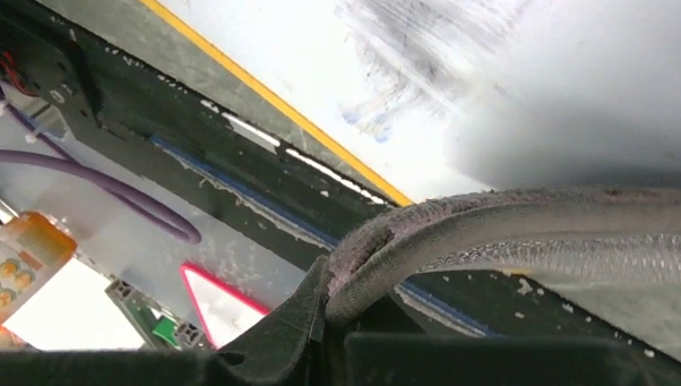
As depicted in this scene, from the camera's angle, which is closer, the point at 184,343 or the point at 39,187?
the point at 39,187

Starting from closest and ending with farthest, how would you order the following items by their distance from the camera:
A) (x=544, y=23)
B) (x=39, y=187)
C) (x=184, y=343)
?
(x=544, y=23), (x=39, y=187), (x=184, y=343)

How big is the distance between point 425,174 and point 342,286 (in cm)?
10.2

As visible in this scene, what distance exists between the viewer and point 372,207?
24.6 centimetres

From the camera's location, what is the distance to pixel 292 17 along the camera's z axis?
7.09 inches

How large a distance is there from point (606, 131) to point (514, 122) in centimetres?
2.8

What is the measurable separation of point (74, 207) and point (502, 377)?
60.8 centimetres

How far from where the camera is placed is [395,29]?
0.160 metres

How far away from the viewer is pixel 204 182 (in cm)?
31.8

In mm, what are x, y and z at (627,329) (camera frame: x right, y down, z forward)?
(128, 61, 209)

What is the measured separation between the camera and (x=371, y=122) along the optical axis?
0.647 feet

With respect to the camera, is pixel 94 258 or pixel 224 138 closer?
pixel 224 138

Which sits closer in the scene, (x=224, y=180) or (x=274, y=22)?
(x=274, y=22)

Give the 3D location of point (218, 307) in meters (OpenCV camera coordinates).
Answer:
(-0.128, 0.121, 0.522)

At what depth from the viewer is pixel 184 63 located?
0.246 metres

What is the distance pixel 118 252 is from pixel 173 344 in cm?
21.8

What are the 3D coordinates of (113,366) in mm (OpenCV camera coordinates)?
(-15, 12, 34)

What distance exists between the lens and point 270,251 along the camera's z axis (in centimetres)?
34.8

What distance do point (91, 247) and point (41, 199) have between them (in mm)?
88

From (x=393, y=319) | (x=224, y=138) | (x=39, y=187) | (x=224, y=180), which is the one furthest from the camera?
(x=39, y=187)

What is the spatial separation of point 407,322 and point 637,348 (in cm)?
18.1

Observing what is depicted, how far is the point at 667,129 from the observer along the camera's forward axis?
0.436 feet

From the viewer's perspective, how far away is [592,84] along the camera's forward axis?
5.36 inches
